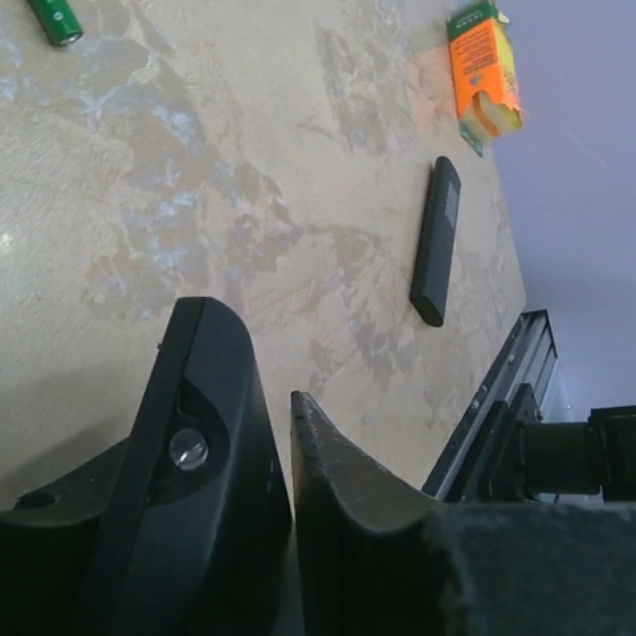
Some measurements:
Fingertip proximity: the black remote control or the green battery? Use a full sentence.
Looking at the black remote control and the green battery, the one closer to the robot's fingers is the green battery.
